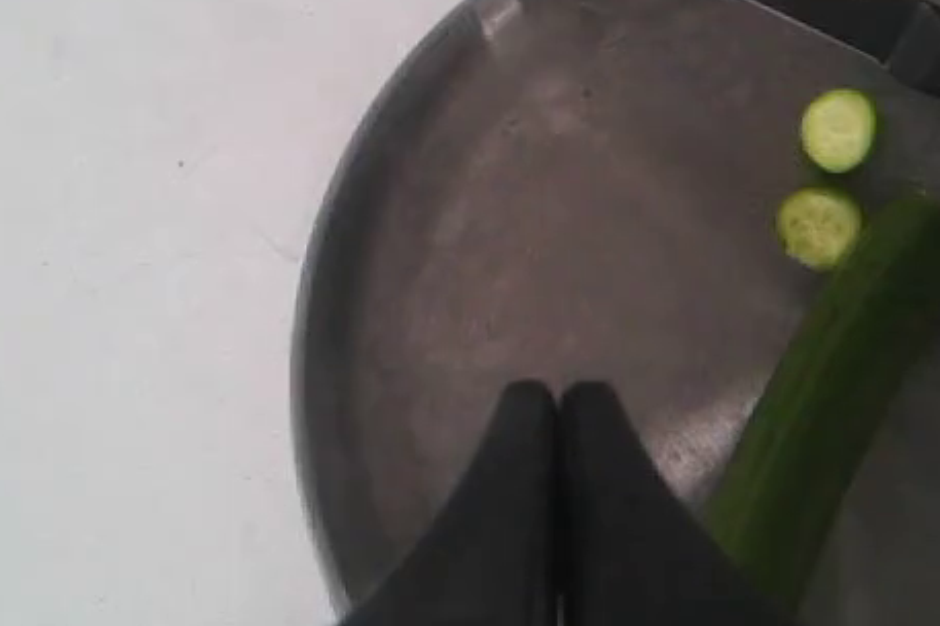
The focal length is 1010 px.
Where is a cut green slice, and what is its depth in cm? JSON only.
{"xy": [838, 130], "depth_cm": 26.3}
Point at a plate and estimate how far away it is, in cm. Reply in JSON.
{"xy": [562, 180], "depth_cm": 27.2}
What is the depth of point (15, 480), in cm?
24.1
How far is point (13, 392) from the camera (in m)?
0.253
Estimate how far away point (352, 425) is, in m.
0.244
